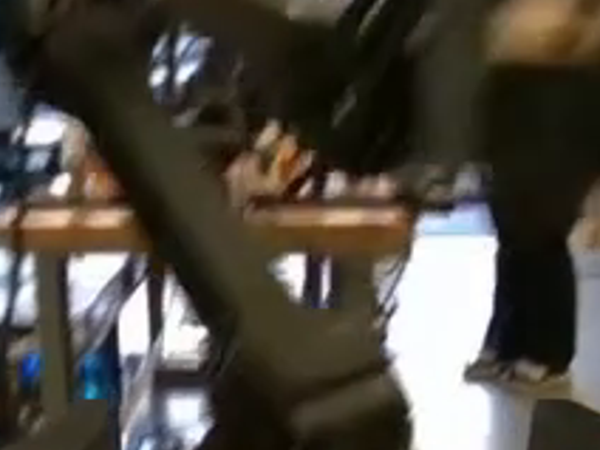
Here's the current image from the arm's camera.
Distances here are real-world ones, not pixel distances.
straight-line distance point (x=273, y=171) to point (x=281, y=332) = 1.5 meters
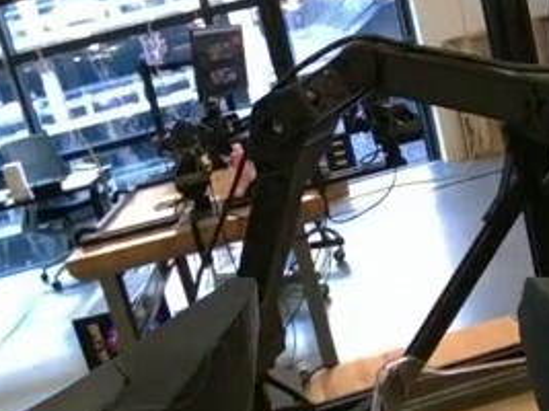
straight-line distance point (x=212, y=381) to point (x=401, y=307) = 3.0 meters
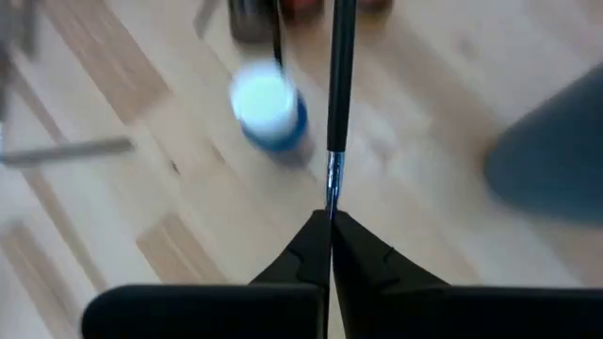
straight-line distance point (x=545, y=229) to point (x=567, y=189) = 0.1 meters
